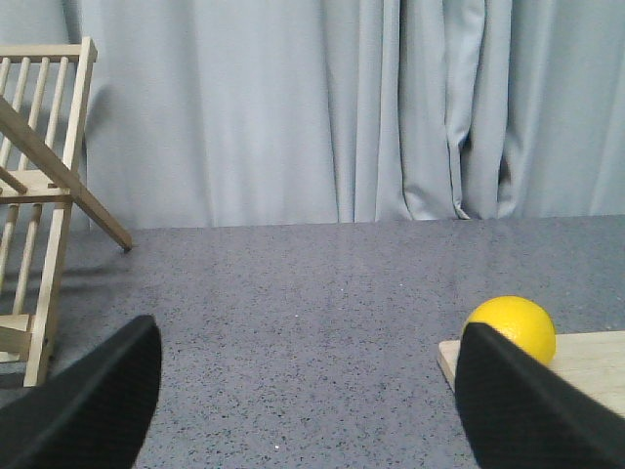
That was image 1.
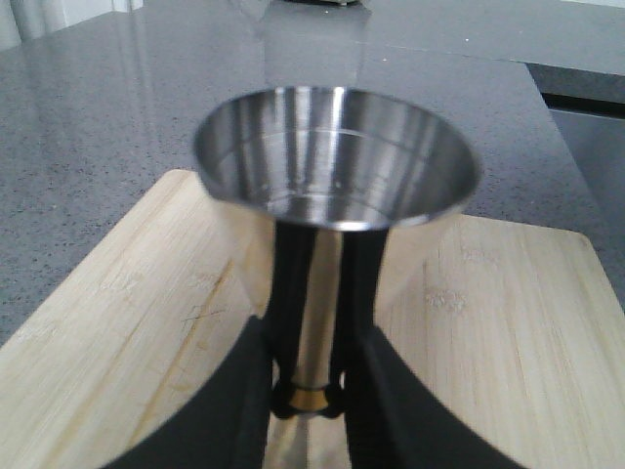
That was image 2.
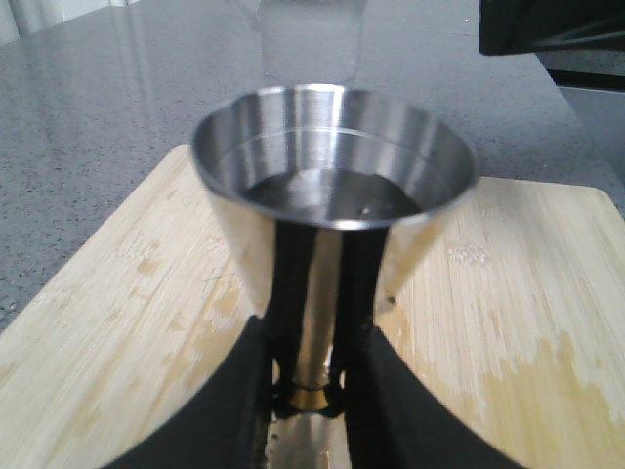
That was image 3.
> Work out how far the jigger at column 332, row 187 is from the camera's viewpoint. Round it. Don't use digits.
Ten centimetres.
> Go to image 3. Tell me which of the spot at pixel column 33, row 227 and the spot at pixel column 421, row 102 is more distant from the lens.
The spot at pixel column 421, row 102.
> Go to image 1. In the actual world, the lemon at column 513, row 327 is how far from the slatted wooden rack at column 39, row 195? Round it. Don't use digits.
Forty-four centimetres.
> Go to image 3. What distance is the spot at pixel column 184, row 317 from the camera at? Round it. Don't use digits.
Twenty centimetres.
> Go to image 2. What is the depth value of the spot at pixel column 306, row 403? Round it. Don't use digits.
Ten centimetres.
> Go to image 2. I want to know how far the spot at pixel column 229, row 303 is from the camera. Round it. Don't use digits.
Twenty-three centimetres.
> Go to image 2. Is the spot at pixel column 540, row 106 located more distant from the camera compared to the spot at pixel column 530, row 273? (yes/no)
Yes.
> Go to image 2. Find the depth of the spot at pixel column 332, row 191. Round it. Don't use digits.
Eleven centimetres.
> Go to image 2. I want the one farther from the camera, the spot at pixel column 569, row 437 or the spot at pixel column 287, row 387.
The spot at pixel column 569, row 437.
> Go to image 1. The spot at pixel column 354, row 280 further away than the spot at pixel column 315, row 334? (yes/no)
Yes.
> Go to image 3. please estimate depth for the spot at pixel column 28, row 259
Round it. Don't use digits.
Twenty-five centimetres.
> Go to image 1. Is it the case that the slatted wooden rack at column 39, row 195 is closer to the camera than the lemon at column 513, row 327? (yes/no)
No.
